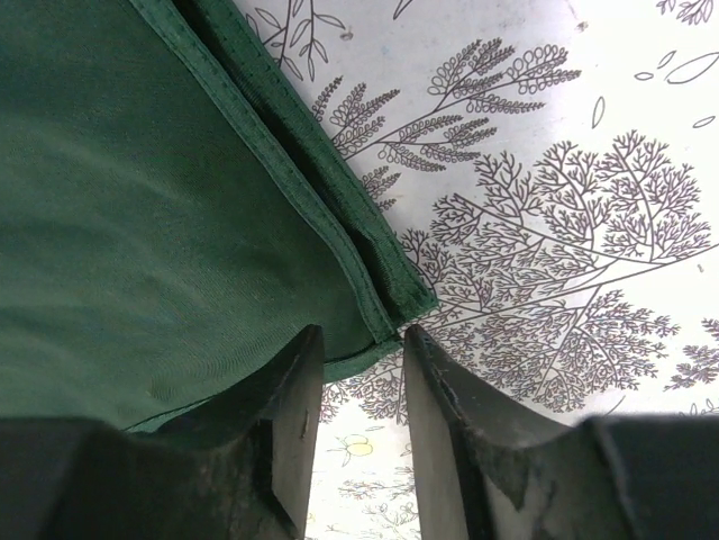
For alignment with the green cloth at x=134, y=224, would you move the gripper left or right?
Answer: left
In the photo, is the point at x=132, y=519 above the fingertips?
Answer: no
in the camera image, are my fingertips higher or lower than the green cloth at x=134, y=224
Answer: lower
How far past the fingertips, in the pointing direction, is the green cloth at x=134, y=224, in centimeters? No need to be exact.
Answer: 2 cm
